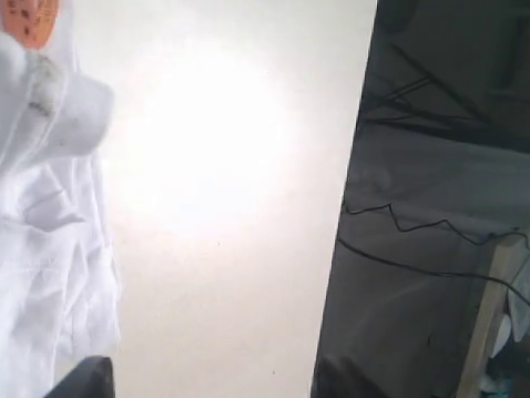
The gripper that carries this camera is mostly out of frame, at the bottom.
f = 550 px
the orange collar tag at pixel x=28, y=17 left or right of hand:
left
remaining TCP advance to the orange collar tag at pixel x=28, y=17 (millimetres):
93
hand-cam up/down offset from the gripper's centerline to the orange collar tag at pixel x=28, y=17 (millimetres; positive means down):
-78
